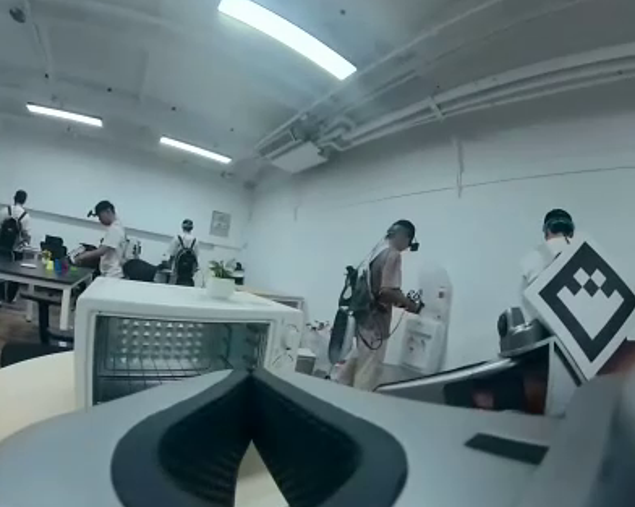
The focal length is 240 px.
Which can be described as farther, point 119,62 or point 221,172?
point 221,172

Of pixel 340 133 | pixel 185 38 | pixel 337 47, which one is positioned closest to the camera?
pixel 185 38

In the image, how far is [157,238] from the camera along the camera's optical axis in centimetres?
396.2

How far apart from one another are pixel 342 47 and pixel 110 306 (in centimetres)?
322.0

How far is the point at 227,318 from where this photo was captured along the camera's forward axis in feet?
1.302

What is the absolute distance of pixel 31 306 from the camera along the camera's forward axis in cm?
161.5

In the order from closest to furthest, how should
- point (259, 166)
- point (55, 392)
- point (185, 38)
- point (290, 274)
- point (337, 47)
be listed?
1. point (55, 392)
2. point (185, 38)
3. point (337, 47)
4. point (290, 274)
5. point (259, 166)

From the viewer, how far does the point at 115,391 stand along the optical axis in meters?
0.348

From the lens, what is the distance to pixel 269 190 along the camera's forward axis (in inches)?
196.55

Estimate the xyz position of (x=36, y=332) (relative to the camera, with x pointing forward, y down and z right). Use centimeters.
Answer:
(134.1, 84.9, -271.3)

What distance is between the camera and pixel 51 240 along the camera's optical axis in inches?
87.63

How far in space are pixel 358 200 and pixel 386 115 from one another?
1.167 metres

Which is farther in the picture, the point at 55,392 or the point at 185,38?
the point at 185,38

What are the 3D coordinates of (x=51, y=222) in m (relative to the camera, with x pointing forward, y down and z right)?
(2.553, -0.553, -4.418)

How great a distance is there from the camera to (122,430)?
4.5cm

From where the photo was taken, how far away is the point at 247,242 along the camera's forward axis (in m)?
5.248

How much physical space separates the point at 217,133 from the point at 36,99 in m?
3.151

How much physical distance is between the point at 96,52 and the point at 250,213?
416.3 centimetres

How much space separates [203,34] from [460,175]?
3.047m

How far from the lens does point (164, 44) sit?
1.836 m

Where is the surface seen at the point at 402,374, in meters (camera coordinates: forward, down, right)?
(2.286, 1.145, 0.859)

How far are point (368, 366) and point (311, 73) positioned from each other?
3067mm

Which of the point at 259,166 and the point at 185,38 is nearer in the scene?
the point at 185,38
